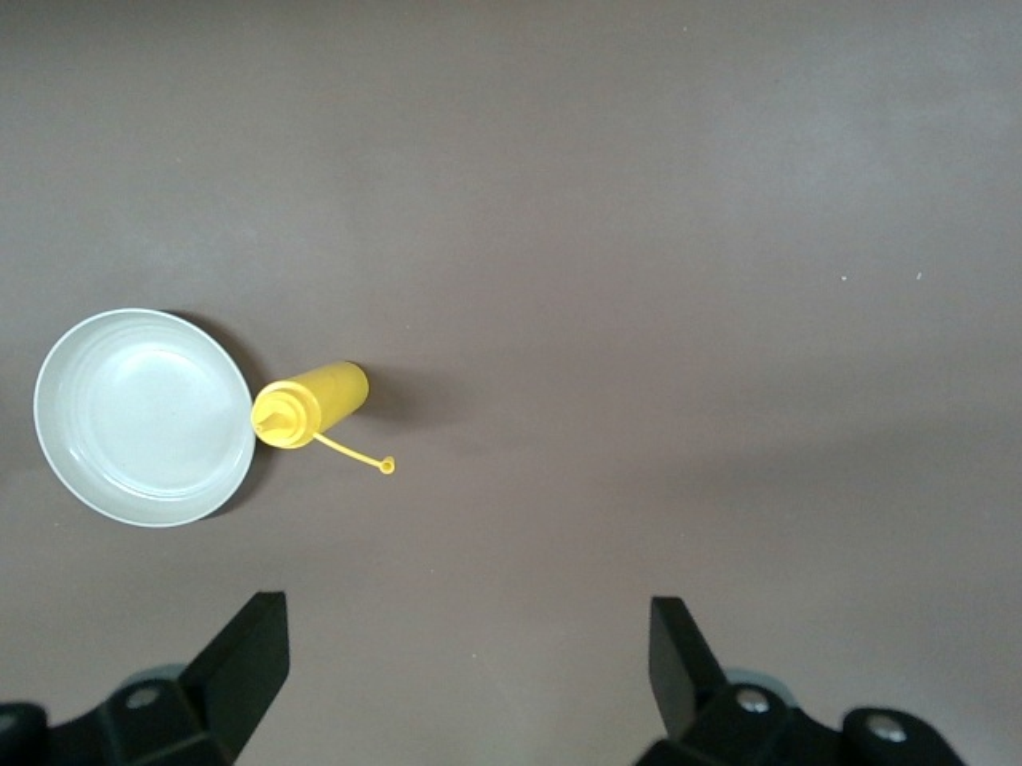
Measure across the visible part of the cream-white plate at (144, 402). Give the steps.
Actual size ~ 19.8 cm
Opposite edges: (143, 310), (143, 525)
Size in pixels = 525 - 310 = 215 px
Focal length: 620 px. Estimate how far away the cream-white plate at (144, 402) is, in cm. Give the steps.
Depth = focal length * actual size / size in pixels = 620 * 19.8 / 215 = 57.1 cm
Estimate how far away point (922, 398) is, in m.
0.55
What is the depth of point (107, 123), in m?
0.53
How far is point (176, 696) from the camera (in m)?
0.11
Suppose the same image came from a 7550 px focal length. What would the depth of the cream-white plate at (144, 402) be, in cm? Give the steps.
Depth = focal length * actual size / size in pixels = 7550 * 19.8 / 215 = 695.3 cm
